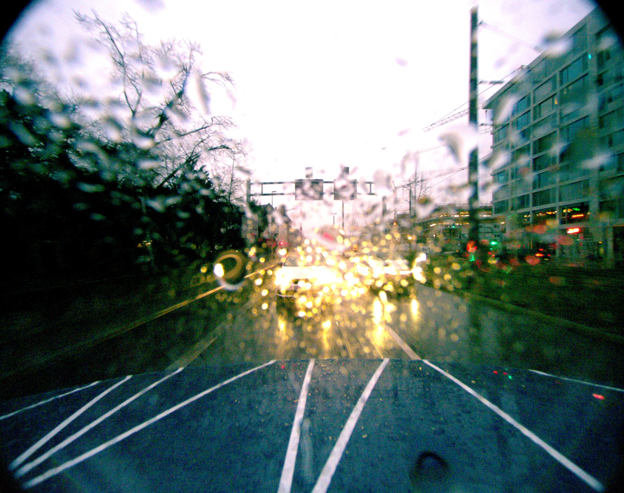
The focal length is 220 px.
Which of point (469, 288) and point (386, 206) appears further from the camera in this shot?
point (386, 206)

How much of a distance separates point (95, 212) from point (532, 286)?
17.0 metres

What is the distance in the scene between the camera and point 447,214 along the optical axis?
78.8m

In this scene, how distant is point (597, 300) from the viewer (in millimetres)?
5849

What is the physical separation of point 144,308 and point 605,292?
1362 cm

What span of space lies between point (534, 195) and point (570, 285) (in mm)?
45282

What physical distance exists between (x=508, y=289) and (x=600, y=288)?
2666mm

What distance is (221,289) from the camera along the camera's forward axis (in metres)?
8.78

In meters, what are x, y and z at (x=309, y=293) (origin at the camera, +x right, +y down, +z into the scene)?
(-0.11, 1.28, 6.29)

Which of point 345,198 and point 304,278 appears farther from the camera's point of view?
point 345,198

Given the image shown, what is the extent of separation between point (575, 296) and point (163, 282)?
40.4 ft

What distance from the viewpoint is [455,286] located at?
320 inches

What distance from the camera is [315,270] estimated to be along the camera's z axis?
20.3 feet

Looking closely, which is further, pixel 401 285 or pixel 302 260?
pixel 401 285

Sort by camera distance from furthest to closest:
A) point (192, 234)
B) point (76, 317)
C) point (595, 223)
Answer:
point (595, 223) > point (192, 234) > point (76, 317)

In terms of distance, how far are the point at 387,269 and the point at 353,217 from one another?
25386mm

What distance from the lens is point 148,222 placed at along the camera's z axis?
24.2 feet

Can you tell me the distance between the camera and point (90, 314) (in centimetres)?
454

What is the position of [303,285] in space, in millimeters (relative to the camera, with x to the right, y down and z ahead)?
(-264, 1001, 6049)

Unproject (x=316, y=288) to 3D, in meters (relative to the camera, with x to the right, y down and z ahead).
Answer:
(0.10, 1.14, 6.32)

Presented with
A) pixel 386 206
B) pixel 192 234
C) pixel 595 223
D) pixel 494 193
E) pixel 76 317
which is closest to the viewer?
pixel 76 317

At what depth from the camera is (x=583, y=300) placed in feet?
19.5

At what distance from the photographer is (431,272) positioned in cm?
1312
